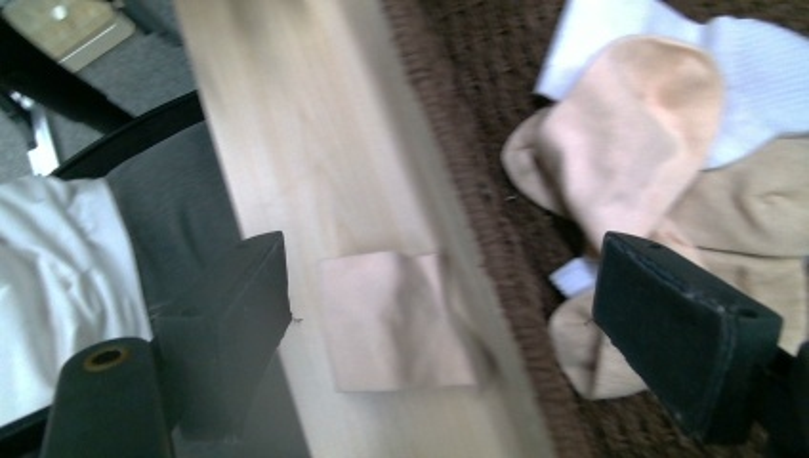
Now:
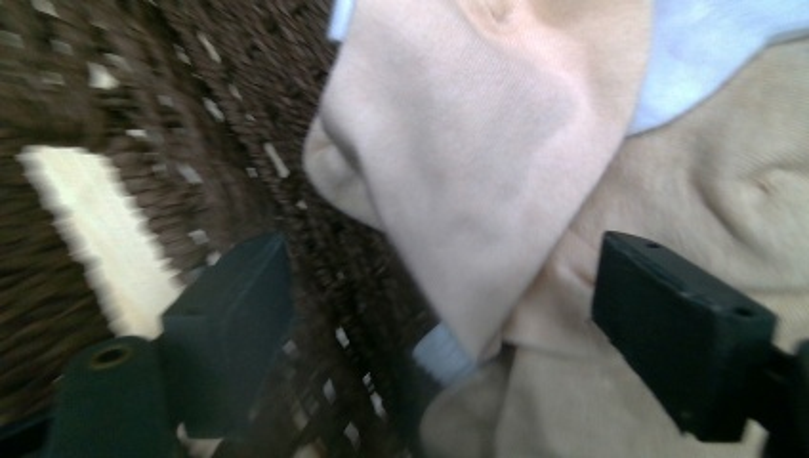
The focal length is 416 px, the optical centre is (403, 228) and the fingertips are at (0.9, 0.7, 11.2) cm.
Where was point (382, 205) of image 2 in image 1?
[569, 181]
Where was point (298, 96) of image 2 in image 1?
[501, 119]
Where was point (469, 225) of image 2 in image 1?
[624, 197]
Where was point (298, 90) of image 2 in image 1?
[501, 116]
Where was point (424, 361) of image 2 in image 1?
[556, 282]
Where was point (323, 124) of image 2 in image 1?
[527, 137]
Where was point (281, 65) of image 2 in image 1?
[494, 100]
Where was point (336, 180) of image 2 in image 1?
[524, 170]
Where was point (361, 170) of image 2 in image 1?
[553, 165]
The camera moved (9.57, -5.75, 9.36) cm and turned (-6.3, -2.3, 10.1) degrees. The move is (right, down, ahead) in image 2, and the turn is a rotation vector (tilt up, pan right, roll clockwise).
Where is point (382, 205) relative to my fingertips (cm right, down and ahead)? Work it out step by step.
Same point in image 1: (569, 181)
Lens distortion: small
Corrected for the turn = (569, 181) rotated by (6.3, 2.3, -10.1) degrees = (577, 102)
Disparity in x = 577 − 382 = 195 px
Pixels from centre = 577 − 403 = 174 px
Depth = (focal length × move right − pixels from centre × move ahead) / disparity = (416 × 9.57 − 174 × 9.36) / 195 = (3981.12 − 1628.64) / 195 = 2352.48 / 195 = 12.1 cm
Right of the camera = (x − centre x) × depth / focal length = (382 − 403) × 12.1 / 416 = -0.6 cm
Down from the camera = (y − centre y) × depth / focal length = (205 − 228) × 12.1 / 416 = -0.7 cm
From the fingertips = (right, down, depth) − fingertips = (-0.6, -0.7, 12.1) − (0.9, 0.7, 11.2) = (-1.5, -1.4, 0.9) cm
Would the fingertips close on that exact spot? maybe
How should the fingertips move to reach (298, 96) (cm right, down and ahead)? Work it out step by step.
Same point in image 1: (501, 119)
Lens distortion: small
Corrected for the turn = (501, 119) rotated by (6.3, 2.3, -10.1) degrees = (497, 49)
Disparity in x = 497 − 298 = 199 px
Pixels from centre = 497 − 403 = 94 px
Depth = (focal length × move right − pixels from centre × move ahead) / disparity = (416 × 9.57 − 94 × 9.36) / 199 = (3981.12 − 879.84) / 199 = 3101.28 / 199 = 15.6 cm
Right of the camera = (x − centre x) × depth / focal length = (298 − 403) × 15.6 / 416 = -3.9 cm
Down from the camera = (y − centre y) × depth / focal length = (96 − 228) × 15.6 / 416 = -4.9 cm
From the fingertips = (right, down, depth) − fingertips = (-3.9, -4.9, 15.6) − (0.9, 0.7, 11.2) = (-4.8, -5.6, 4.4) cm
Would the fingertips close on that exact spot? no
